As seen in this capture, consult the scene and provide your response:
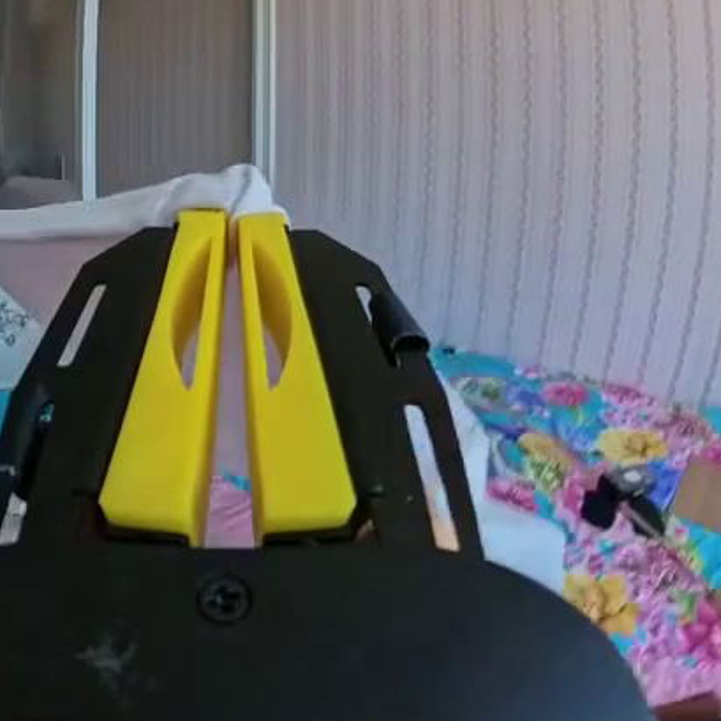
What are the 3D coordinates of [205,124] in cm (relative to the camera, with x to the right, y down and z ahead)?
(-71.5, -110.5, 208.3)

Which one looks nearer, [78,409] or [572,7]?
[78,409]

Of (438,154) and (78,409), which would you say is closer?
(78,409)

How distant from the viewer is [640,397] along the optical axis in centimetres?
181.3

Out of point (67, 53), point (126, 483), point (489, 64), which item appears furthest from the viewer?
point (489, 64)

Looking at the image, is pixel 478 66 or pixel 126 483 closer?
pixel 126 483

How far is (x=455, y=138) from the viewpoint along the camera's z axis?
6.365 ft

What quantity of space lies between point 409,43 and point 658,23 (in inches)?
40.80

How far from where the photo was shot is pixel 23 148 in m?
1.375

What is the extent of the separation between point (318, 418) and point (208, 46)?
2.466m

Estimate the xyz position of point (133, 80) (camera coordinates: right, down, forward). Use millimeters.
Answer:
(-915, -1134, 1663)

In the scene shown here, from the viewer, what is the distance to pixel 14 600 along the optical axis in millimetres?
46

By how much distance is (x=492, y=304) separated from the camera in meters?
2.117

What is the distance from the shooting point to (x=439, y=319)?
227.2 cm

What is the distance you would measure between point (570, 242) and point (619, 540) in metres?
1.136

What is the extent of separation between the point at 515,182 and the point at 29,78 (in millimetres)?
1915

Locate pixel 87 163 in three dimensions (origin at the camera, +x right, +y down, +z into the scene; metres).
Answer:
(-1.013, -0.708, 1.554)

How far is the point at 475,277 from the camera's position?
212.2 centimetres

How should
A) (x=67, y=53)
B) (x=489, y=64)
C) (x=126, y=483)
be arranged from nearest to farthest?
(x=126, y=483) < (x=67, y=53) < (x=489, y=64)

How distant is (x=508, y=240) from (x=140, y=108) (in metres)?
1.645

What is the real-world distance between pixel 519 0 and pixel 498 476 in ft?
5.511

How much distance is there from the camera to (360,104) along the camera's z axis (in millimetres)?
2081

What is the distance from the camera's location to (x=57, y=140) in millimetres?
1464
